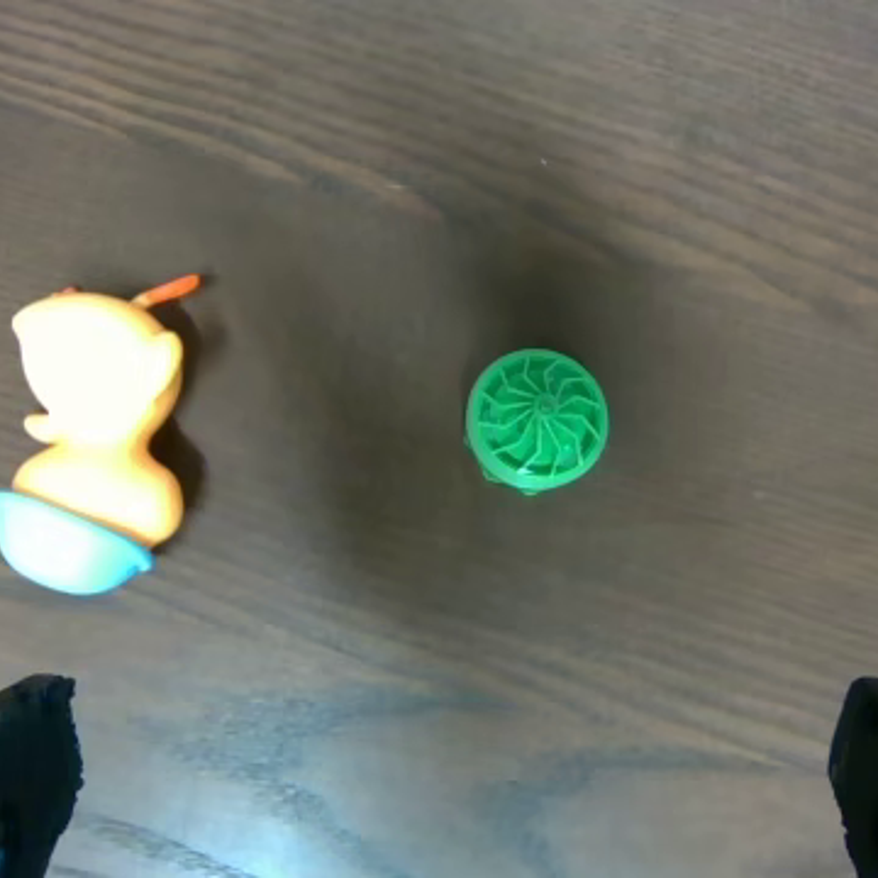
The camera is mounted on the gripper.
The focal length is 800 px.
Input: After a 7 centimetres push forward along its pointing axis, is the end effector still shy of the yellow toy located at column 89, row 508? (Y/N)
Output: Y.
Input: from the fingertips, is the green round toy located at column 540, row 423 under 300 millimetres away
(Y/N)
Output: Y.
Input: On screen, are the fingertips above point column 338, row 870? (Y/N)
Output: Y.
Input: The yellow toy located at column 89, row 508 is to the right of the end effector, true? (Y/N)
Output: N.
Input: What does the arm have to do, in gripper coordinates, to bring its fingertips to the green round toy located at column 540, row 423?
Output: 3.4 centimetres to the right, 4.7 centimetres down, 18.6 centimetres forward.
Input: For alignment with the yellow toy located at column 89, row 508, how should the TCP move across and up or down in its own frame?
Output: 11.2 centimetres to the left, 5.7 centimetres down.
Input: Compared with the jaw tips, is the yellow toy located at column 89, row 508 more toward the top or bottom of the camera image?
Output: Top.
